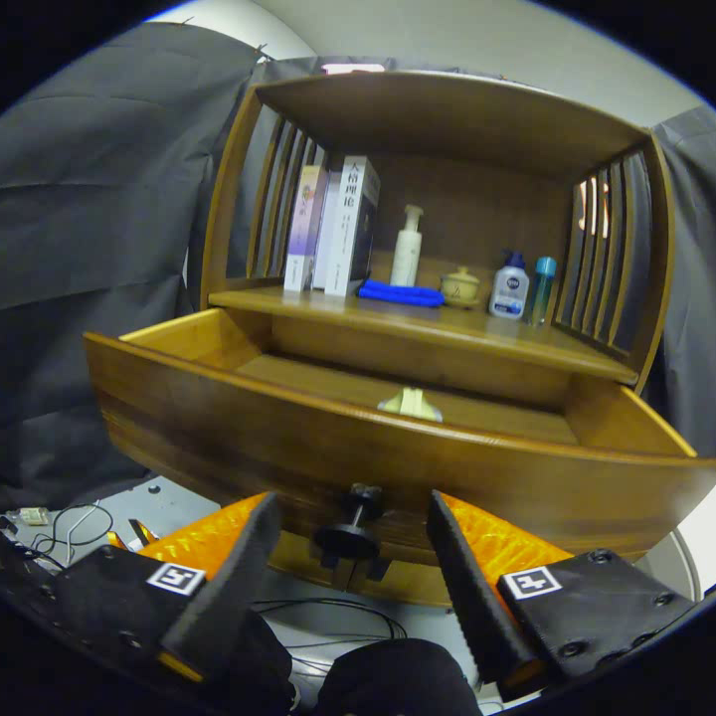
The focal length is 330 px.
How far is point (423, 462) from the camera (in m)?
0.15
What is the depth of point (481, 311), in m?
0.57
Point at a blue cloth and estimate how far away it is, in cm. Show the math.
Location: (399, 294)
Opposite edges: (359, 288), (443, 300)
Apparent size = sqrt((443 - 359)^2 + (300 - 288)^2) = 85 px
True size ≈ 13.4 cm
Depth = focal length * true size / apparent size = 330 * 13.4 / 85 = 52.0 cm
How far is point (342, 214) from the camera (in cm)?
43.9
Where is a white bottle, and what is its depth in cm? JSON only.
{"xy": [408, 237], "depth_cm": 51.6}
